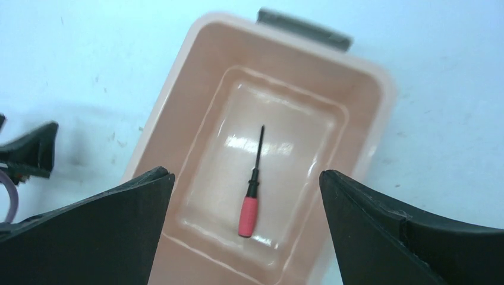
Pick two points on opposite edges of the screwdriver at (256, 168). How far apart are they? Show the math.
Actual span: about 15.9 cm
Endpoints: (244, 236), (264, 129)
Apparent span = sqrt((264 - 244)^2 + (236 - 129)^2) = 109 px
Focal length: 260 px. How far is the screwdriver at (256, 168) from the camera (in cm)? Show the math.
Distance = focal length * actual span / apparent span = 260 * 15.9 / 109 = 37.9 cm
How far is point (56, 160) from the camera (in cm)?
43.3
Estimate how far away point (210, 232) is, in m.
0.39
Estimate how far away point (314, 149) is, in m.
0.38
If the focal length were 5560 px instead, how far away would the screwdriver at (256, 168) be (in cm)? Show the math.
Distance = focal length * actual span / apparent span = 5560 * 15.9 / 109 = 811.0 cm
